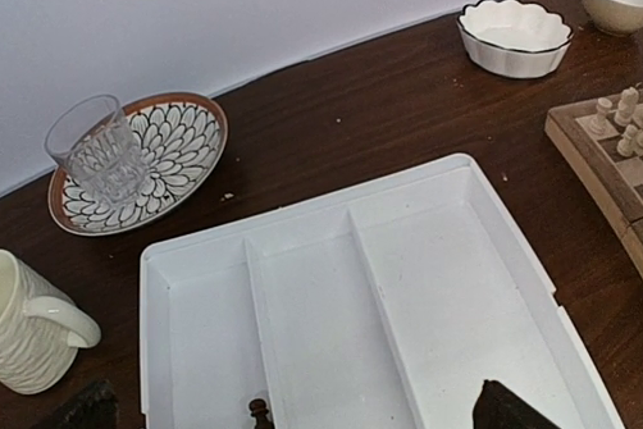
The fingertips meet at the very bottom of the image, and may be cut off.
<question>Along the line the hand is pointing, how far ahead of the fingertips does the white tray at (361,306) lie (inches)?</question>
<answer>roughly 6.7 inches</answer>
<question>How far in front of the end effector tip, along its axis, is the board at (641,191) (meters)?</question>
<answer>roughly 0.186 meters</answer>
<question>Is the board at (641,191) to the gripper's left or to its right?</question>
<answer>right</answer>
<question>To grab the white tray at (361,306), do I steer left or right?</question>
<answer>right</answer>
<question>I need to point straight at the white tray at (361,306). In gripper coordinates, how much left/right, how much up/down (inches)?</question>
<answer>right: 1.8 inches, down: 4.4 inches</answer>
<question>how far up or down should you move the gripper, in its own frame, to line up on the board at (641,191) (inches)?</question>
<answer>down: 1.1 inches</answer>
